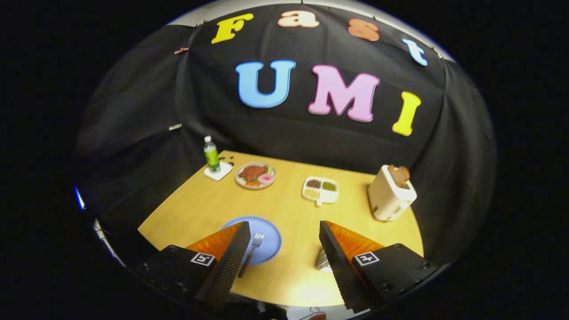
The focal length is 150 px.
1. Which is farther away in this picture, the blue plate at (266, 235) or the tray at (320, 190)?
the tray
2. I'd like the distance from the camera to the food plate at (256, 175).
698 mm
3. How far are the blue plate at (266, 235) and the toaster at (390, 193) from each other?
461 mm
